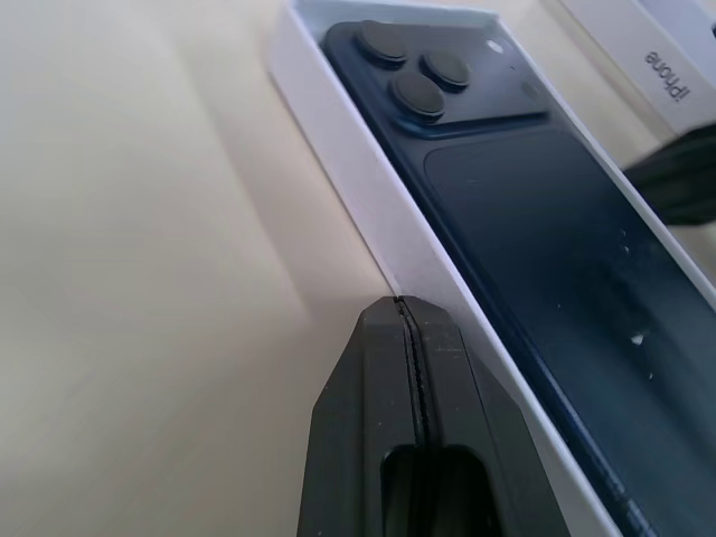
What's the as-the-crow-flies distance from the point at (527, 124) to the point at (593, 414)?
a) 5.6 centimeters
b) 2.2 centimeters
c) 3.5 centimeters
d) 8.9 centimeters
d
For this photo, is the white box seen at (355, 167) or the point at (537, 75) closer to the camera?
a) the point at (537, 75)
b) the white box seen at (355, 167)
b
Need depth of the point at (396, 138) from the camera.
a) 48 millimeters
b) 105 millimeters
b
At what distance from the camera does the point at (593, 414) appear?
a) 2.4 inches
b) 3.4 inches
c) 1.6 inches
b
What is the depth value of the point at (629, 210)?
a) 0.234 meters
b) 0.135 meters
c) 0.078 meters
b
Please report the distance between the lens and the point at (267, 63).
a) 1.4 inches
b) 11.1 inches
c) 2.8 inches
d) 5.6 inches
d
